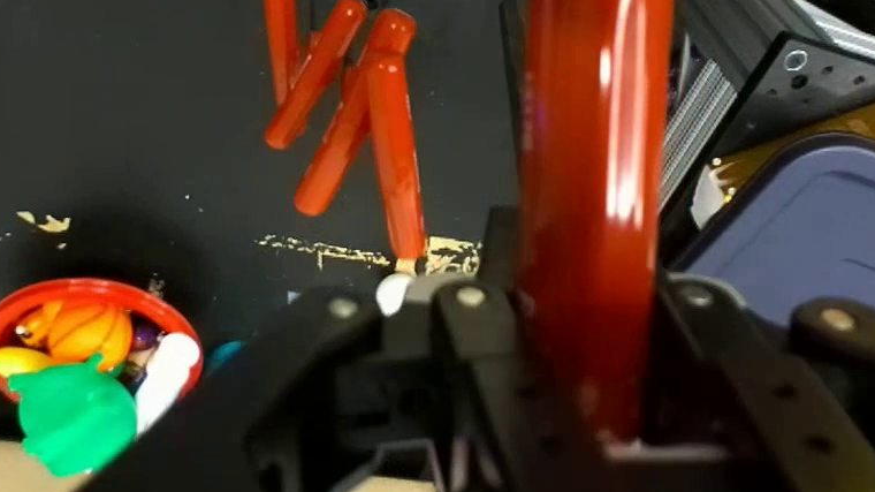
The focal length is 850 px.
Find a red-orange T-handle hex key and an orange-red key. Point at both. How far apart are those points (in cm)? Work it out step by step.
Red-orange T-handle hex key: pixel (600, 20), depth: about 12.0 cm
Orange-red key: pixel (344, 20), depth: about 34.7 cm
Difference in the image plane: about 6.3 cm
Depth difference = 34.7 - 12.0 = 22.7 cm
Straight-line distance = sqrt(difference in the image plane^2 + depth difference^2) = sqrt(6.3^2 + 22.7^2) = 23.6 cm
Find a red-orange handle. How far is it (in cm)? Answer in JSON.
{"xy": [282, 37], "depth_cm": 37.0}
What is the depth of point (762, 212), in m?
0.536
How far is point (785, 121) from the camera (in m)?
0.564
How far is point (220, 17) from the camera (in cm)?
57.9
